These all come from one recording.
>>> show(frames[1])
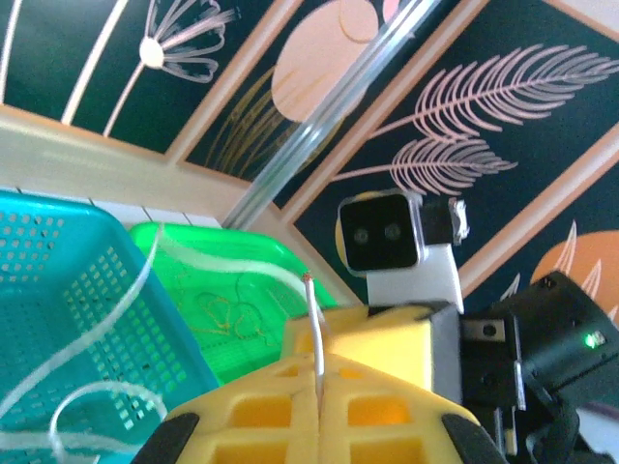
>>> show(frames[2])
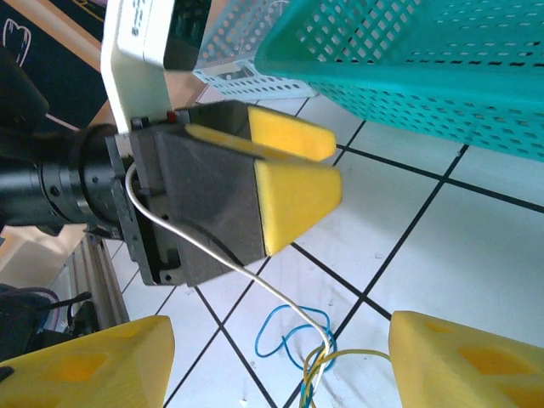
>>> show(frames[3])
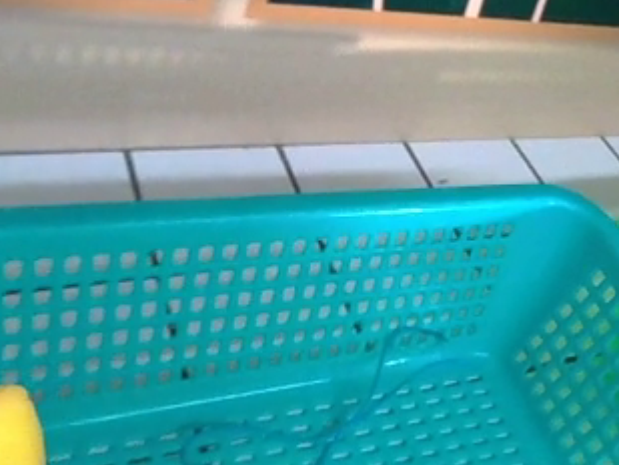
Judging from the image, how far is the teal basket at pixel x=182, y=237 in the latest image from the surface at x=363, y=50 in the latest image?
Approx. 22.0 centimetres.
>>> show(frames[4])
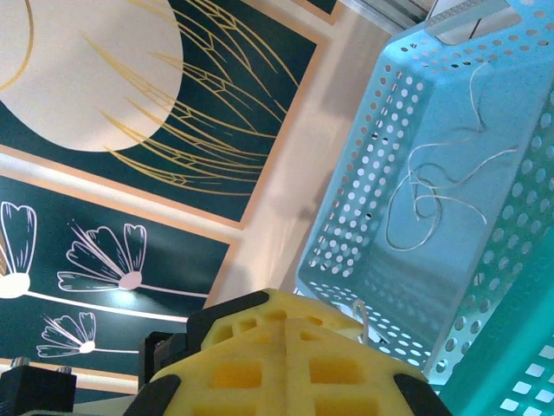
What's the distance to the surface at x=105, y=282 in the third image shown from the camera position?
Approx. 33.8 centimetres.
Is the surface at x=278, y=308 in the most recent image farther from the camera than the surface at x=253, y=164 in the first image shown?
No.
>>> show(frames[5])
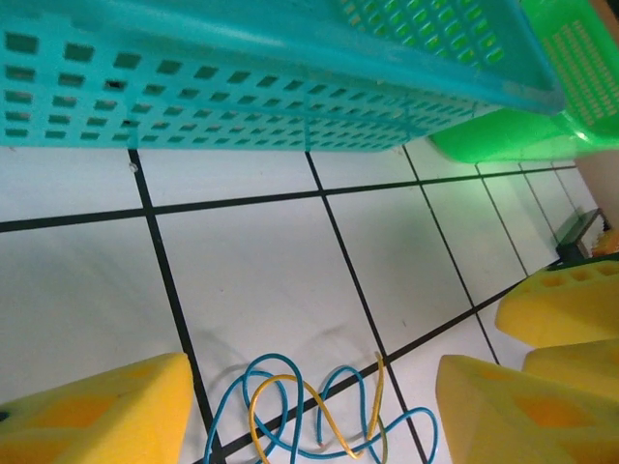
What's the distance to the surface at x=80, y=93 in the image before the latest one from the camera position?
Approx. 46.1 centimetres.
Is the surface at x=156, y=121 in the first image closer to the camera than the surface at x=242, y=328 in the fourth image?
No.
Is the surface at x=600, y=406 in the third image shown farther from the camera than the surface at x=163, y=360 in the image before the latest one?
Yes.
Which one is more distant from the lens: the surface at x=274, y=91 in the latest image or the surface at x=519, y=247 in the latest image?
The surface at x=519, y=247 in the latest image.
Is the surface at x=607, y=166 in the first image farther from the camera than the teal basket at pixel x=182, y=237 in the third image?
Yes.
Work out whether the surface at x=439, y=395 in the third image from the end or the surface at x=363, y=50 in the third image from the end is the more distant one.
The surface at x=363, y=50 in the third image from the end.
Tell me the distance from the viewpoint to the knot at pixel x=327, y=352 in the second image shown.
Approx. 22.4 centimetres.
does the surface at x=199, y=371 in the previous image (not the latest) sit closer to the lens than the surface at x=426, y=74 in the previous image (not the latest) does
Yes.
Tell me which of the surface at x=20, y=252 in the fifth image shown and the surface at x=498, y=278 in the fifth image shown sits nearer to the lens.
The surface at x=20, y=252 in the fifth image shown.
